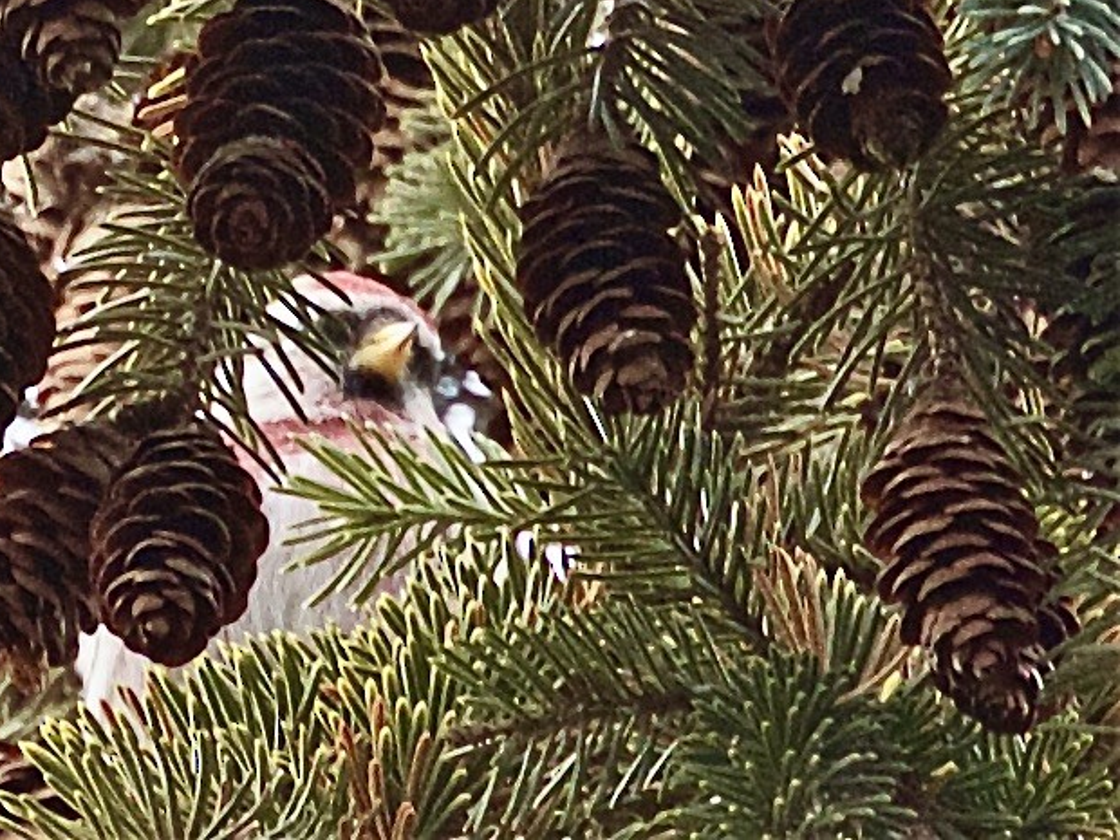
**How wide does the pine cone at pixel (963, 560) measure?**
21 millimetres

**Along its longest axis, how long is the pine cone at pixel (963, 560)?**
44 millimetres

**camera to the pine cone at pixel (963, 560) distance pls**
520 millimetres

